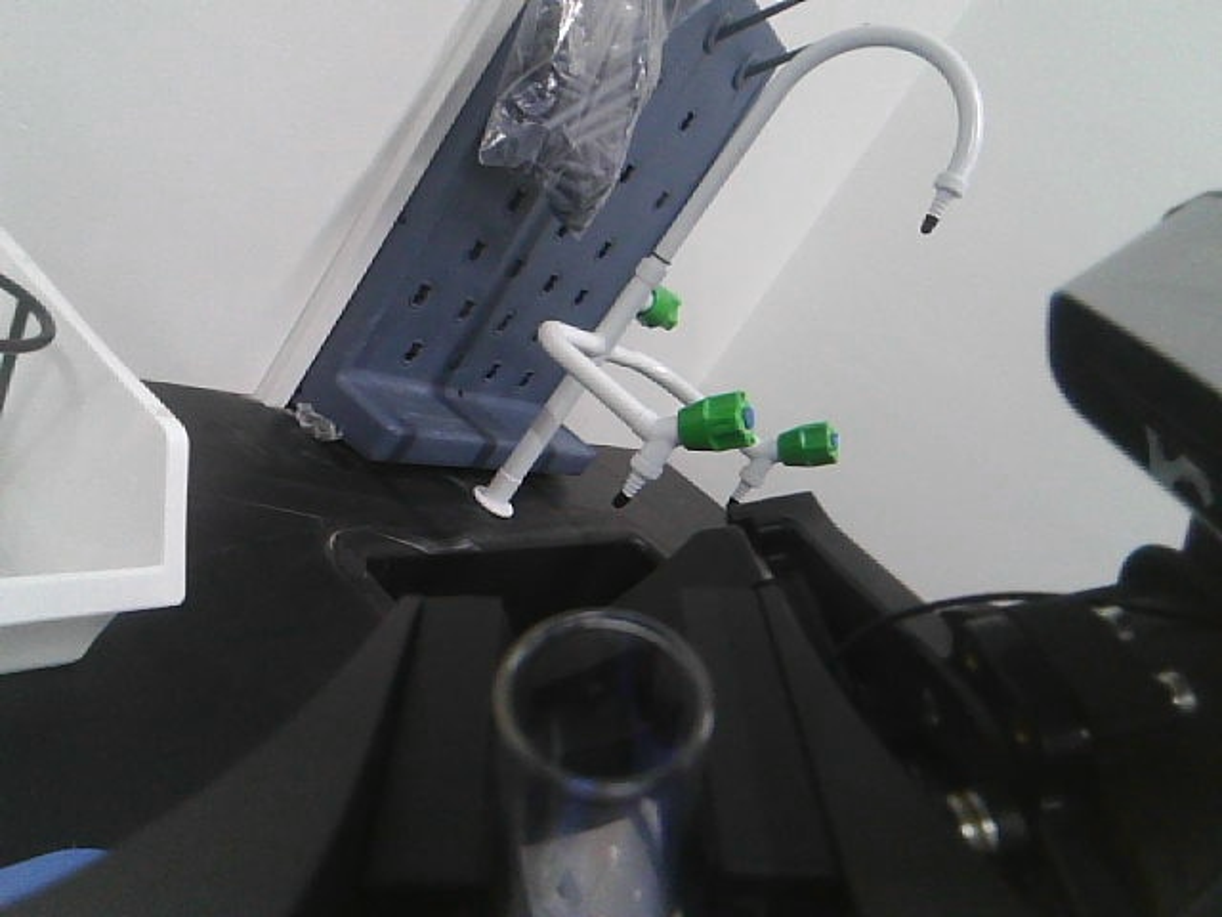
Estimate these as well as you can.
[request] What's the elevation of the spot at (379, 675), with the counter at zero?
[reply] 25.5 cm
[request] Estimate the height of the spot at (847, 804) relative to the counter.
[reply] 27.8 cm
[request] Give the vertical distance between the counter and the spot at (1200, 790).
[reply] 28.7 cm
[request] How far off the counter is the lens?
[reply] 30.8 cm
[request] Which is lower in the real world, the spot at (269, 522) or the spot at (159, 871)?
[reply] the spot at (269, 522)
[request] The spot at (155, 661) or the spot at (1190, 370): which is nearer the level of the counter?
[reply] the spot at (155, 661)
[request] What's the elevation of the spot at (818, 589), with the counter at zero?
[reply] 25.8 cm
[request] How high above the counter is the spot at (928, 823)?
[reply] 28.1 cm
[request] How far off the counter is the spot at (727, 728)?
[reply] 27.4 cm
